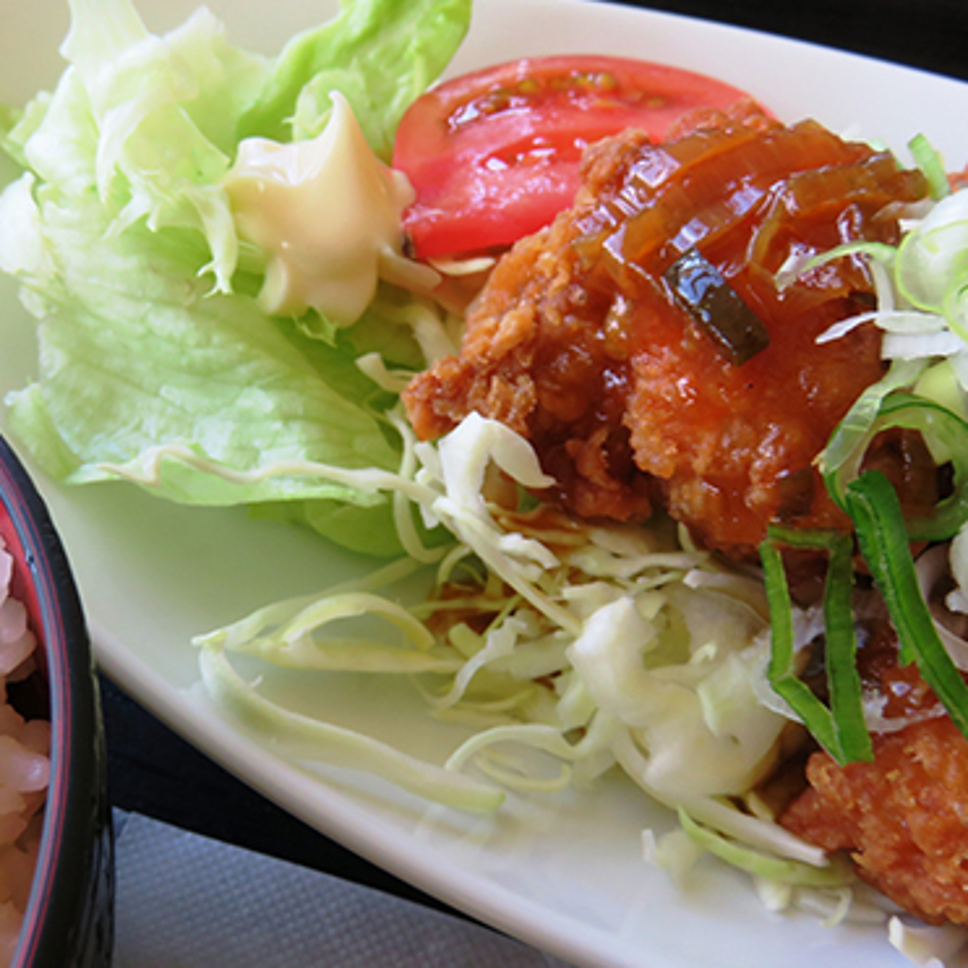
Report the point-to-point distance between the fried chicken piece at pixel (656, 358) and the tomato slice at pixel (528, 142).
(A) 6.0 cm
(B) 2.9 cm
(A)
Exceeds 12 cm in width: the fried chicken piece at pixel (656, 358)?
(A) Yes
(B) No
(B)
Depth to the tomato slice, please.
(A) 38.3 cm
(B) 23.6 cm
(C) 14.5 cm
(B)
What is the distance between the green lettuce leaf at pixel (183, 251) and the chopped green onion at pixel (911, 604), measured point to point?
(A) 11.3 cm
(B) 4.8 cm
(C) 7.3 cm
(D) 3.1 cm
(A)
